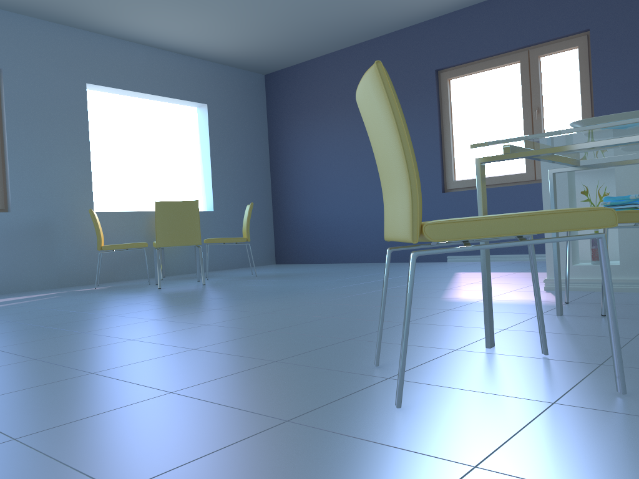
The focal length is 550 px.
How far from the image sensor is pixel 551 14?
4.90m

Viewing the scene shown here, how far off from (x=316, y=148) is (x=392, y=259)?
1705 mm

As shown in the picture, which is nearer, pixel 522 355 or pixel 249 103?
pixel 522 355

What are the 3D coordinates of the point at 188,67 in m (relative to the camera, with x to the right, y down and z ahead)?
(-1.51, -1.98, 6.36)

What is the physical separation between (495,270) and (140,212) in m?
3.63

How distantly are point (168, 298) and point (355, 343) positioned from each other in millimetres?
2133

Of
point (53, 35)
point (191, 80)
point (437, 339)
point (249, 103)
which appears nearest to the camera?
point (437, 339)

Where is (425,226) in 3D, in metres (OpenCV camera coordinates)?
(0.21, -0.03, 1.11)

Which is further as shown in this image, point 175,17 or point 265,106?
point 265,106

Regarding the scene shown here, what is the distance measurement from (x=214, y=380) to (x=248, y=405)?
0.85 ft

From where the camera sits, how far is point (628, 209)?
6.93ft

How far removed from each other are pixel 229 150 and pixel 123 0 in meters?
2.29

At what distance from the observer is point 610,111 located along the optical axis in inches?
182

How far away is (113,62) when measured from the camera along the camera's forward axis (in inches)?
223

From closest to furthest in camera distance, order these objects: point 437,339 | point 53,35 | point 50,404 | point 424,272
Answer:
1. point 50,404
2. point 437,339
3. point 424,272
4. point 53,35

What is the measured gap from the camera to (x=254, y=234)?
7041mm

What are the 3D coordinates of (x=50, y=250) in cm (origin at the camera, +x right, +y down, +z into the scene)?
(-249, 10, 511)

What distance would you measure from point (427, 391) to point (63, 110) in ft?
16.7

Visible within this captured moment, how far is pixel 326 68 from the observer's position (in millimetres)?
6599

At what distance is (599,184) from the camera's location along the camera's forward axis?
302 centimetres

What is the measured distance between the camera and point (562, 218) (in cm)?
110

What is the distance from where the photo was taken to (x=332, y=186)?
261 inches

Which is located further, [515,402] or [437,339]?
[437,339]
